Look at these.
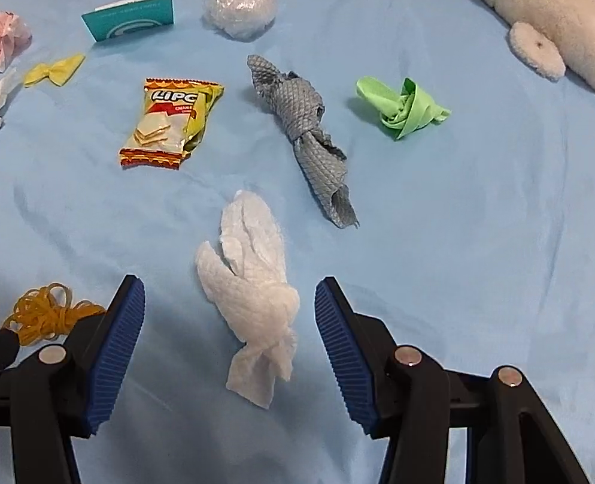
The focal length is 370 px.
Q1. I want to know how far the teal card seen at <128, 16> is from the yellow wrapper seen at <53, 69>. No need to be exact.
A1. 97 mm

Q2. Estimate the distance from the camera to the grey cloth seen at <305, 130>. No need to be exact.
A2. 247 mm

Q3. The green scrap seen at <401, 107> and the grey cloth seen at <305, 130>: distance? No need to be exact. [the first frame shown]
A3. 80 mm

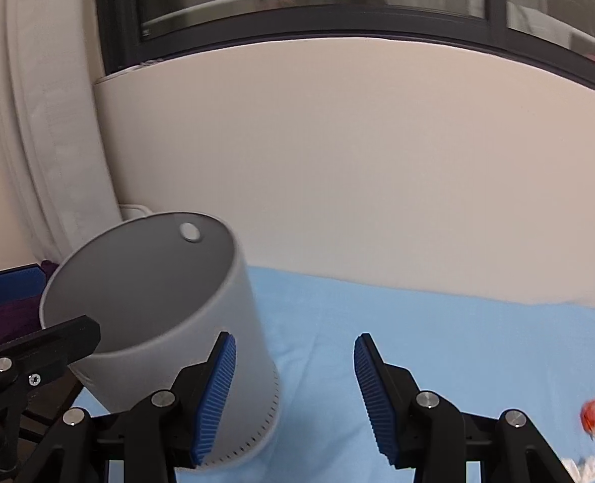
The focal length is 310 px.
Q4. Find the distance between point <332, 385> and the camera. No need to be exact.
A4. 453 mm

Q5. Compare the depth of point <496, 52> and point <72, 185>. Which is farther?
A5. point <72, 185>

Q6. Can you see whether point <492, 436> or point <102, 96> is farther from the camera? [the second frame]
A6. point <102, 96>

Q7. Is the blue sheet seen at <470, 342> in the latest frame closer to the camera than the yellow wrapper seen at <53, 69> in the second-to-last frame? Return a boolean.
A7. false

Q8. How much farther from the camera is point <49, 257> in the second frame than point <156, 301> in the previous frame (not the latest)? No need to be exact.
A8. 448 mm

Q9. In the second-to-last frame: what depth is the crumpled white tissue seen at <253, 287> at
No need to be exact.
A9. 193 mm

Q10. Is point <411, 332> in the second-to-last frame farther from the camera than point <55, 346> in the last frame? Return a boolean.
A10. true

